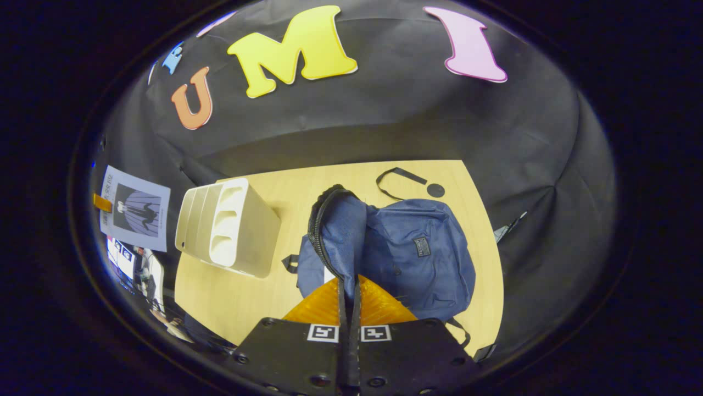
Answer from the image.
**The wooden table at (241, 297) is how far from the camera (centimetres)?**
41.5 centimetres.

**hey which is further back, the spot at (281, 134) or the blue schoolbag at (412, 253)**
The spot at (281, 134).

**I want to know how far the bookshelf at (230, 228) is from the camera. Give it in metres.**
0.372 metres.

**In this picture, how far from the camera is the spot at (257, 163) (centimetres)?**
68.1 centimetres.

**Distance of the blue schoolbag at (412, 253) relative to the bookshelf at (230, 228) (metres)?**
0.431 metres.

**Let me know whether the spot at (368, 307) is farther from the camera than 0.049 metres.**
Yep.

